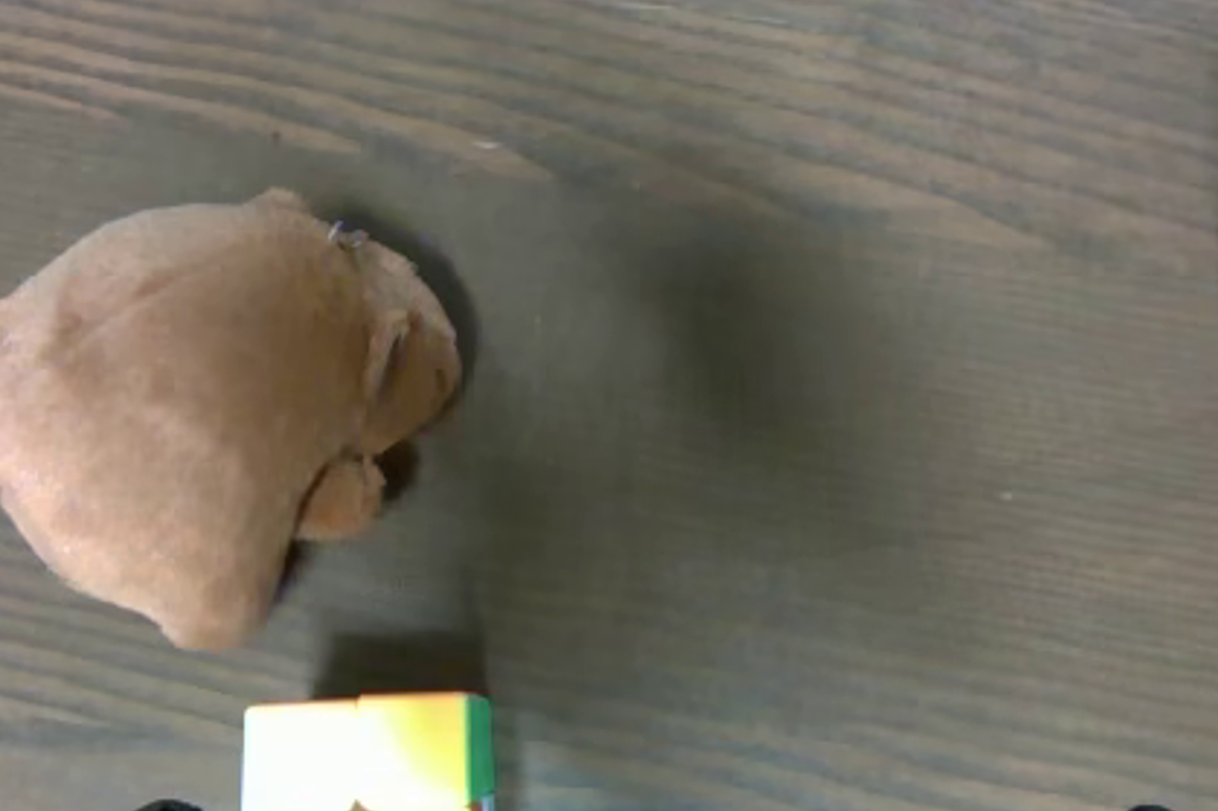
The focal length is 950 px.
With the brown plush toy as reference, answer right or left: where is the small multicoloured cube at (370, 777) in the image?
Right.

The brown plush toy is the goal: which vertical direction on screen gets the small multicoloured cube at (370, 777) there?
Up.

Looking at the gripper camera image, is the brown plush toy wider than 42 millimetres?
Yes.

